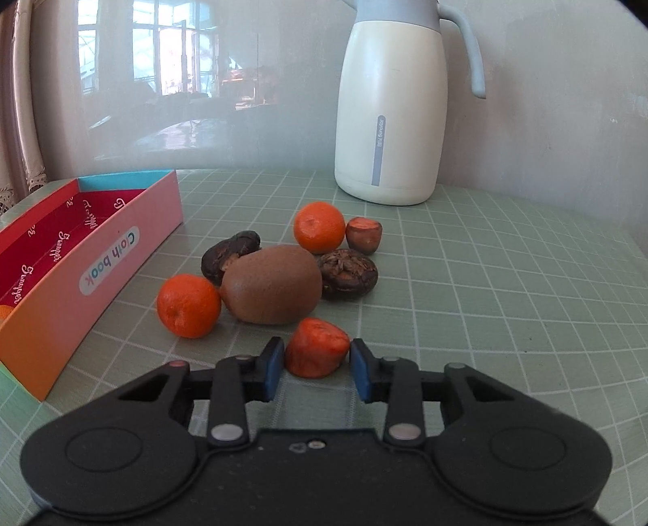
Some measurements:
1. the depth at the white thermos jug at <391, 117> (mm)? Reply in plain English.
I'd estimate 263 millimeters.
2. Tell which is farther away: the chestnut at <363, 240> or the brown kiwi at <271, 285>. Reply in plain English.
The chestnut is deeper.
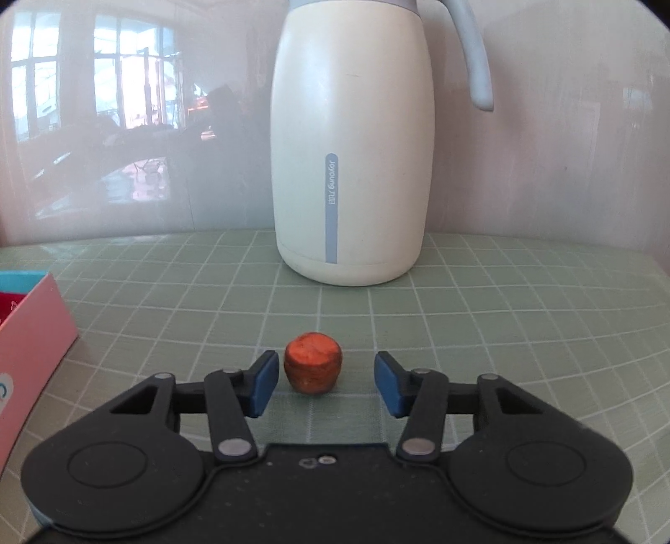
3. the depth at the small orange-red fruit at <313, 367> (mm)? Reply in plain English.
I'd estimate 140 millimeters.
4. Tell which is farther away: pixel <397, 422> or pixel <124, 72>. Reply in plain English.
Pixel <124, 72> is deeper.
